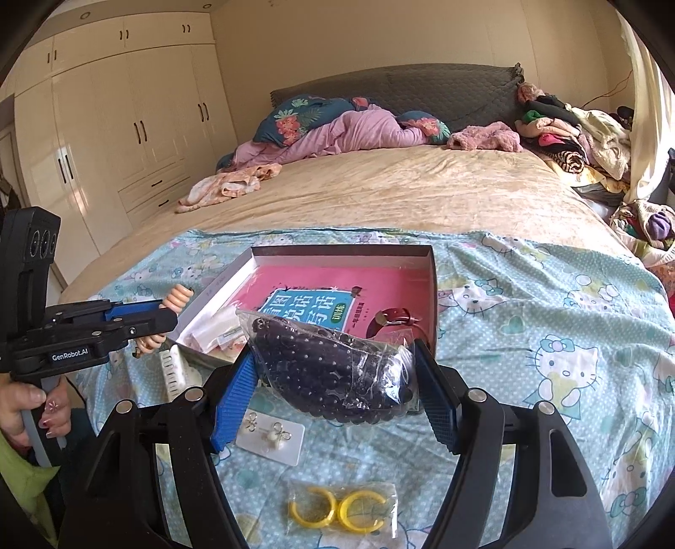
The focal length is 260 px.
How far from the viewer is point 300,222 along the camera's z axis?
0.581 m

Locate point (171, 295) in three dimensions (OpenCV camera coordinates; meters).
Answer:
(-0.128, 0.014, 0.174)

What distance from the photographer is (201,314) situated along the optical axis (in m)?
0.329

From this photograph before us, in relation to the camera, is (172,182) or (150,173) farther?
(172,182)

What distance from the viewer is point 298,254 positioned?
41.3 cm

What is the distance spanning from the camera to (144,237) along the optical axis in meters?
0.852

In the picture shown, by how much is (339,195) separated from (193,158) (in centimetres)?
225.3

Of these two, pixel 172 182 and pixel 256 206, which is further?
pixel 172 182

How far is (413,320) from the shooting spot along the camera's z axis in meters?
0.196

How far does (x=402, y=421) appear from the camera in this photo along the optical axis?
18.9cm

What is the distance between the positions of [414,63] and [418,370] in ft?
7.535

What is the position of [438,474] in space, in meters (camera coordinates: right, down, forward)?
(0.078, 0.148, 0.142)

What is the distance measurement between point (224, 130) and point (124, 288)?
8.730 feet

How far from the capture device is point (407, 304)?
0.302 m

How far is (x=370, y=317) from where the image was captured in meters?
0.292

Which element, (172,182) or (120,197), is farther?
(172,182)

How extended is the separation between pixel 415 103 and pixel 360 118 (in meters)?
0.629

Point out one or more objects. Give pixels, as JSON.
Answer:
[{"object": "grey cardboard tray", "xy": [431, 296]}]
